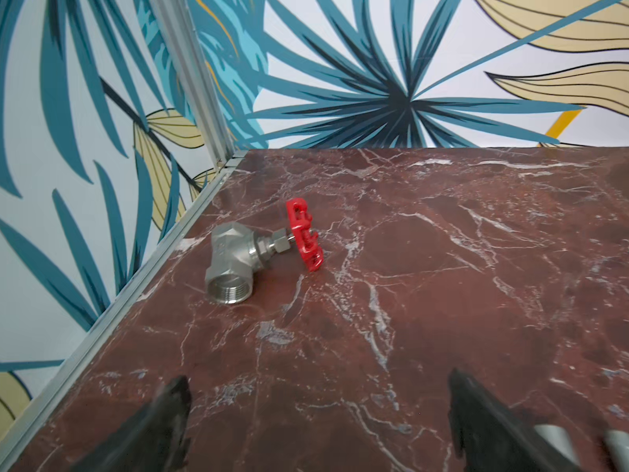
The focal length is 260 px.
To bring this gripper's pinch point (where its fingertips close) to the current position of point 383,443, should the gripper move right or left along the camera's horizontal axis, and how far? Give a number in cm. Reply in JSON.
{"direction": "right", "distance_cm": 3.8}

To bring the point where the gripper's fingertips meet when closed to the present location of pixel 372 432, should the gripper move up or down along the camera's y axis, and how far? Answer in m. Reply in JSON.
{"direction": "down", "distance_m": 0.061}

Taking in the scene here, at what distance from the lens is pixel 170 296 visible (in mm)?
252

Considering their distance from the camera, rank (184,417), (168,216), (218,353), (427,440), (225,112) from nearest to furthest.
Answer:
(184,417) → (427,440) → (218,353) → (168,216) → (225,112)

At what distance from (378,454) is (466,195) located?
0.841 feet

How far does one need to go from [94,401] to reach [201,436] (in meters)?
0.090

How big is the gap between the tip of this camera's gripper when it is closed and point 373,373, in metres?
0.102

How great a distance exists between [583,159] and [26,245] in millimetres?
604

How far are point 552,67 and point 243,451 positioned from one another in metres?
0.492

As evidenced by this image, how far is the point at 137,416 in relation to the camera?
0.074 metres

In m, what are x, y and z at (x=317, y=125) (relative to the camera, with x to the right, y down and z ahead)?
(0.005, -0.168, 0.428)

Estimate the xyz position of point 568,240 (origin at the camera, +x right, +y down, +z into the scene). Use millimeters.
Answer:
(234, 4, 237)

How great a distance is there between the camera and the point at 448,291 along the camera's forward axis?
21.8 centimetres

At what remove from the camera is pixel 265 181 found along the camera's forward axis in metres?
0.373

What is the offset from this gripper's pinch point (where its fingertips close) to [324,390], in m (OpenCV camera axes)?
(0.005, 0.047, 0.083)

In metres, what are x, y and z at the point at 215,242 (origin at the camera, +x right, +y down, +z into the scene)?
(-0.090, 0.005, 0.243)

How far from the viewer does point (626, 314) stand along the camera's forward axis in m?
0.186

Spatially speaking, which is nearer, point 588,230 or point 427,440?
point 427,440

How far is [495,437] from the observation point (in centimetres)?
7.0

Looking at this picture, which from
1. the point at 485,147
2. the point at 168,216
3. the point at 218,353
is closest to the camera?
the point at 218,353

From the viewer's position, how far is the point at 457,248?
0.247 m

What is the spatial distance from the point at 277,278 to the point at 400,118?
29.8cm

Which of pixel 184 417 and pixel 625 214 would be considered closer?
pixel 184 417

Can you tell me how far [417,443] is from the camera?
0.152 metres

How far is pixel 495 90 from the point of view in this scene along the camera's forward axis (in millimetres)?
346

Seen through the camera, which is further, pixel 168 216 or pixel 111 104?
pixel 168 216

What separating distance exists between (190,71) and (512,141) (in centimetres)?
48.3
